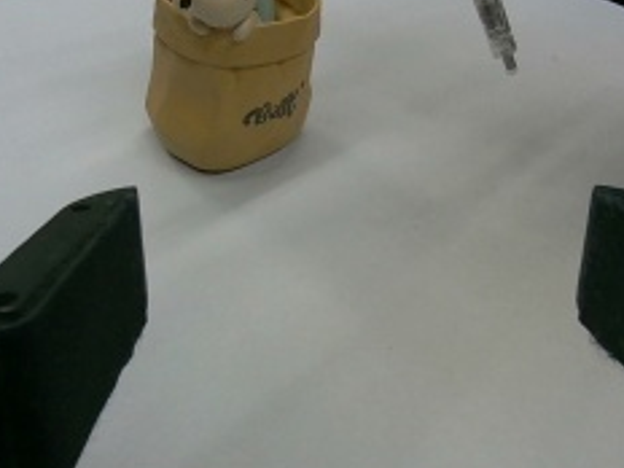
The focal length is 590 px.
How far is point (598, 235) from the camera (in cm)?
9.3
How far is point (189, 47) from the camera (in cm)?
25.0
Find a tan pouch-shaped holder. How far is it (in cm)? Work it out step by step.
Position in the image: (227, 90)
Endpoints: (155, 62), (307, 76)
Span in the image = √((307 − 155)² + (76 − 62)²) = 153 px
Real span ≈ 7.2 cm
Distance from the camera = focal length × real span ÷ span in the image = 590 × 7.2 ÷ 153 = 27.8 cm
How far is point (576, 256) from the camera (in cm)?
28.2
